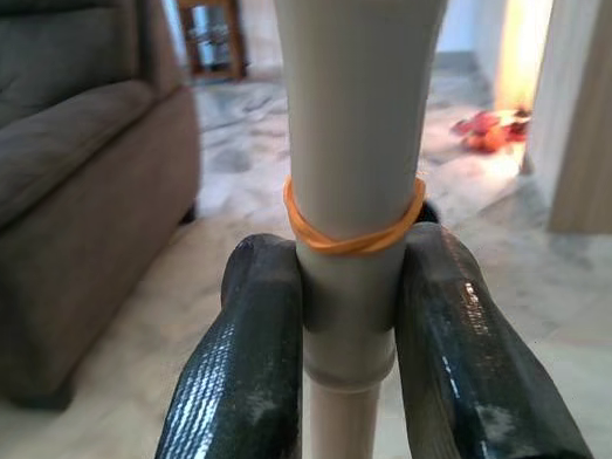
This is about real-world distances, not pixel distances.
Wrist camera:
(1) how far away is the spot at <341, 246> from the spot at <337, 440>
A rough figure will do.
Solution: 64 mm
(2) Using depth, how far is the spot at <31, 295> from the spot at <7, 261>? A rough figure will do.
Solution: 77 mm
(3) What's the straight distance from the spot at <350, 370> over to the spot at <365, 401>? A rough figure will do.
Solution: 16 mm
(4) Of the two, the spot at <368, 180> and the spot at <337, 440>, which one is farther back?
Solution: the spot at <337, 440>
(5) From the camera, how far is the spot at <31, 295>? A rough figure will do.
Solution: 895 mm
